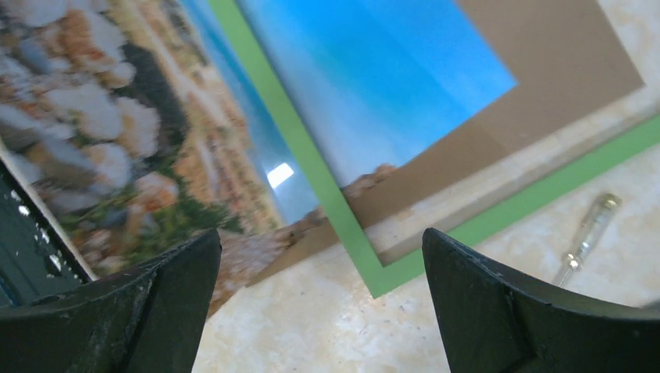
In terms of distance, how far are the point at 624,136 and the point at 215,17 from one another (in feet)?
1.24

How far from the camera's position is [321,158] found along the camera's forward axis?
0.984ft

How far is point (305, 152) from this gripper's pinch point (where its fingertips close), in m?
0.16

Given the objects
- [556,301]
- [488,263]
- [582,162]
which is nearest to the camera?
[556,301]

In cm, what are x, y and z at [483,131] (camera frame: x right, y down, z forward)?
(14.1, -5.3, 30.8)

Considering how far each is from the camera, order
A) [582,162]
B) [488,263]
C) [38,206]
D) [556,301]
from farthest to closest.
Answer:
[38,206]
[582,162]
[488,263]
[556,301]

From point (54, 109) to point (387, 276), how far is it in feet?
1.15

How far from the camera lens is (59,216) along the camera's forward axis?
0.33 meters

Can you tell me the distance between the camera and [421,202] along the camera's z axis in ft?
1.02

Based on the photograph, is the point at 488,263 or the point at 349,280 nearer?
the point at 488,263

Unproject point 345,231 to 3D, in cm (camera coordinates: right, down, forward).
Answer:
(1.3, 3.7, 29.0)

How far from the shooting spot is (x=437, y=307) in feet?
0.42

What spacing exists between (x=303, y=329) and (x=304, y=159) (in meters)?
0.16

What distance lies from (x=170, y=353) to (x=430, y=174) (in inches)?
10.25

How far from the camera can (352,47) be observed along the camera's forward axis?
312 mm

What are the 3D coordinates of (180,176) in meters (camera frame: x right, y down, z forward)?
(-0.142, -0.011, 0.317)

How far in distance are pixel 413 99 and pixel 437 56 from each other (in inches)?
1.81

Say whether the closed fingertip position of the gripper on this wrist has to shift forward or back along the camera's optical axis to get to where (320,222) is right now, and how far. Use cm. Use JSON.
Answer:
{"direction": "forward", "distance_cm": 16.5}

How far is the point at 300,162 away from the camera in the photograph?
302 mm

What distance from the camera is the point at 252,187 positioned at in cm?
30.4

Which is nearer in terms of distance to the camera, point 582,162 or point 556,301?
point 556,301

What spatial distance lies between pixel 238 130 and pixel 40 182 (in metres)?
0.21

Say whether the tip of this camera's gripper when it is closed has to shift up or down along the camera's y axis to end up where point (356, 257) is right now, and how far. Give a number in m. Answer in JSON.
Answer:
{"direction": "down", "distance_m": 0.038}

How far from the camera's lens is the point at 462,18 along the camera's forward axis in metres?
0.31

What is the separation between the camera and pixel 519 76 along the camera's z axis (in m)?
0.31

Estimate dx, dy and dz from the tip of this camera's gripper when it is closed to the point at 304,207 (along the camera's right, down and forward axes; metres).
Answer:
(-0.020, -0.003, 0.165)
